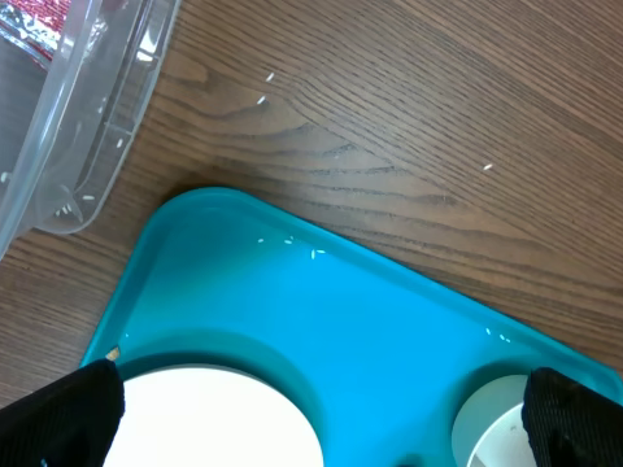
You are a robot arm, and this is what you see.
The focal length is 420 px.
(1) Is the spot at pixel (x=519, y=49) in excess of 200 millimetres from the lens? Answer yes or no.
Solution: yes
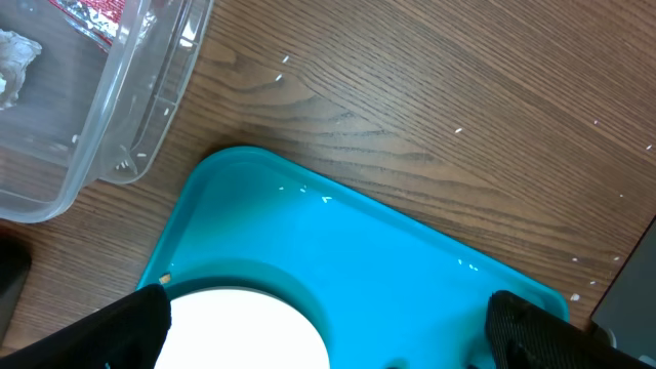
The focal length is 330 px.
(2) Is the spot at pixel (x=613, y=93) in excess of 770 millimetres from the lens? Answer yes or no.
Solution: no
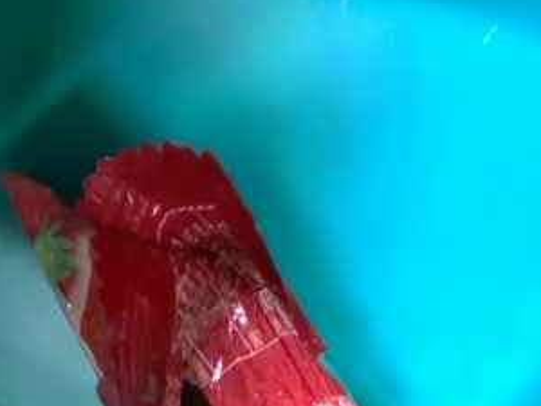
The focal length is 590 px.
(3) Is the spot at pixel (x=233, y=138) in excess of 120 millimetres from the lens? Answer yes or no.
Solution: no
